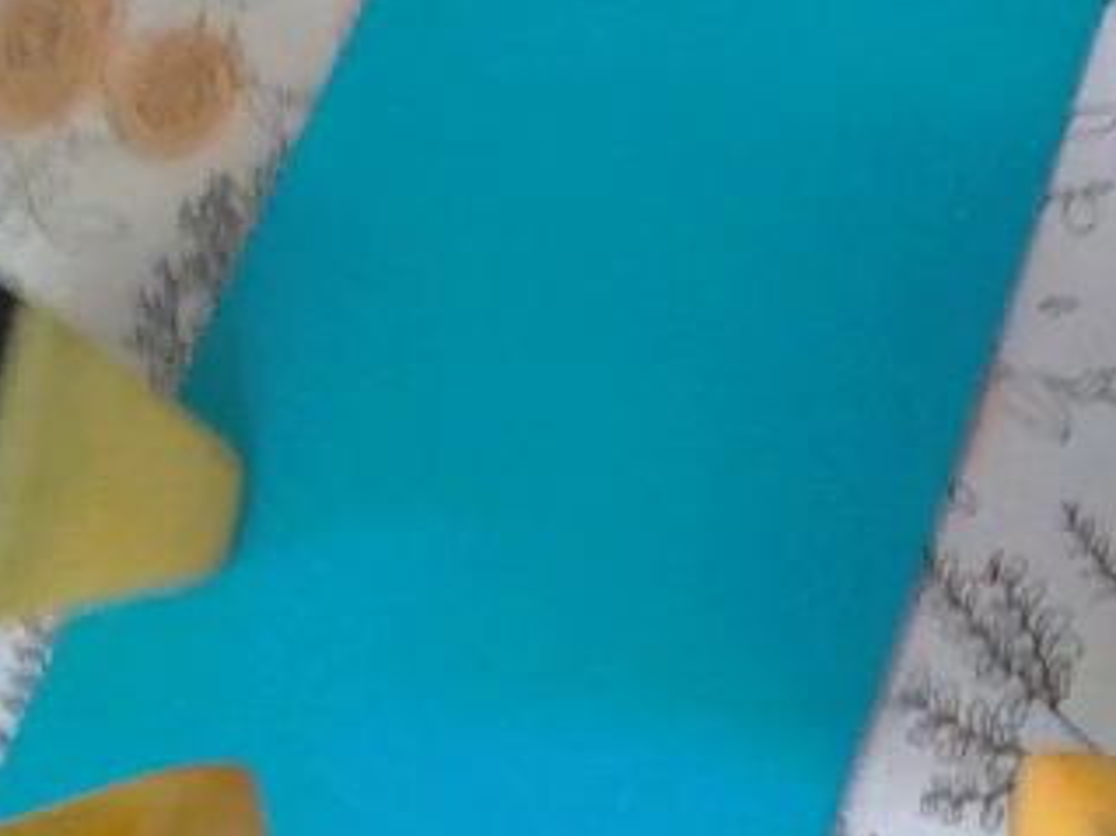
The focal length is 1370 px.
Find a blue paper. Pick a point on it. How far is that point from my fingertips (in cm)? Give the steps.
Where the fingertips would meet: at (639, 827), depth: about 9.3 cm
Blue paper: at (599, 344), depth: about 18.5 cm
Forward = object depth - fingertip depth = 18.5 - 9.3 = 9.2 cm
Right of the fingertips: about -0.4 cm
Down from the fingertips: about -3.0 cm
Distance = sqrt(forward^2 + right^2 + down^2) = sqrt(9.2^2 + (-0.4)^2 + (-3.0)^2) = 9.7 cm
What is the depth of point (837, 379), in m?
0.186
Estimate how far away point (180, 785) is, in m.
0.085
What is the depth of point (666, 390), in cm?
18.4
